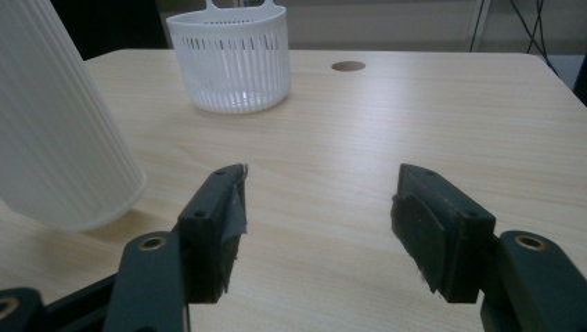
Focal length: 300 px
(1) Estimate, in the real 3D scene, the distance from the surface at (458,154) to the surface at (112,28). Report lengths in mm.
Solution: 1354 millimetres
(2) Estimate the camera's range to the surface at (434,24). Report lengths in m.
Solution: 1.420 metres
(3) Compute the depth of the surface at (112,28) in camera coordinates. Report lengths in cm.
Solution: 116.7 centimetres
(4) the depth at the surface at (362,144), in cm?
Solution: 26.9 centimetres
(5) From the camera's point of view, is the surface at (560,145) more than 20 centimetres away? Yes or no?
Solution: Yes
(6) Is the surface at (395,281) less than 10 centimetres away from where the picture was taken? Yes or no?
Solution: No
